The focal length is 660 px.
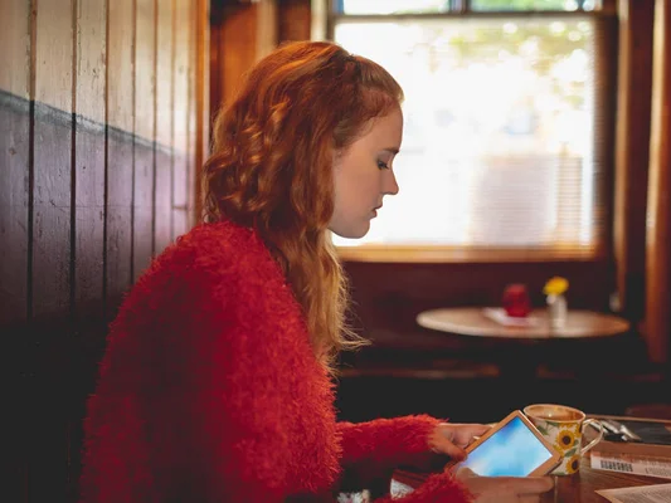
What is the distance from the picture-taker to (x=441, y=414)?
3.87 metres

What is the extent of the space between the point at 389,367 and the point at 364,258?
807 millimetres

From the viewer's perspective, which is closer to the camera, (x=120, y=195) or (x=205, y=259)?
(x=205, y=259)

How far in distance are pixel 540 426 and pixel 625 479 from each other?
159mm

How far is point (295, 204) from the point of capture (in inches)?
43.0

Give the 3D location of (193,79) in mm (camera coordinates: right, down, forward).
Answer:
(-473, -571, 2206)

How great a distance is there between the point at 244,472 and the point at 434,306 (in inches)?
145

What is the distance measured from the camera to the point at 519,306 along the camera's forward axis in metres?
3.40

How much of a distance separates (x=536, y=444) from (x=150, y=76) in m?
1.34

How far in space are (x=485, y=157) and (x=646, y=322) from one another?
147cm

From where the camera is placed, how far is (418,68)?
4.56m

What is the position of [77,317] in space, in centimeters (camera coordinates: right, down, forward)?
(-52, 13, 133)

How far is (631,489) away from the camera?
1.03 metres

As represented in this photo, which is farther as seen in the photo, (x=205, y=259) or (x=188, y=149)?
(x=188, y=149)

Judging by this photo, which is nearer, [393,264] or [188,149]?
[188,149]

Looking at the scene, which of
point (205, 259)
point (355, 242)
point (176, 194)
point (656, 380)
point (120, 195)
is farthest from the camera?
point (355, 242)

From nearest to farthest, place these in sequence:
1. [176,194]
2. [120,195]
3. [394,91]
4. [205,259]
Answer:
[205,259] < [394,91] < [120,195] < [176,194]

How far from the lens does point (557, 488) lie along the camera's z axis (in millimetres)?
1050

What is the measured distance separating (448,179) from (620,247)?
122 cm

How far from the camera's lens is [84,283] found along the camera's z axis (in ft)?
4.52

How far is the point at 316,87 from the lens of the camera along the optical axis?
3.63 feet

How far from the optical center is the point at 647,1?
422 centimetres

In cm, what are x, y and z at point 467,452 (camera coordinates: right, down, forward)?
(23, 35, 115)
